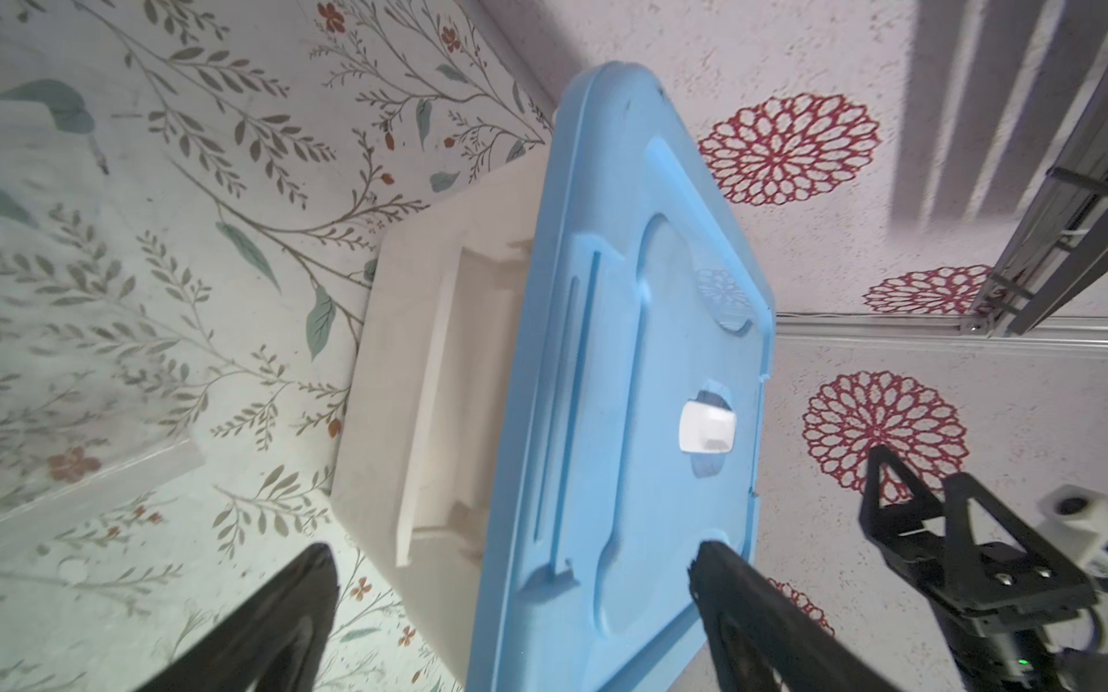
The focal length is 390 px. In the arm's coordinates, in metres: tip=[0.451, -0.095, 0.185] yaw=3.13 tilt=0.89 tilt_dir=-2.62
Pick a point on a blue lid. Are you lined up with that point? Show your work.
Blue lid: pixel (648, 301)
Spot straight below the gripper: (275, 426)
Error right in the picture: about 0.081 m
Error up in the picture: about 0.063 m
Picture right, in the arm's axes = (cos(yaw), sin(yaw)) = (cos(3.13), sin(3.13)) = (-1.000, 0.012)
Picture up, in the arm's axes = (-sin(yaw), cos(yaw)) = (-0.012, -1.000)
Move = error right * picture right + error up * picture up = 0.081 * (-1.000, 0.012) + 0.063 * (-0.012, -1.000) = (-0.082, -0.062) m
New position = tip + move = (0.451, -0.095) + (-0.082, -0.062) = (0.369, -0.157) m
Length of the move = sqrt((-0.082)^2 + (-0.062)^2) = 0.103 m
Lined up (within 0.02 m)? 0.103 >= 0.02, so no
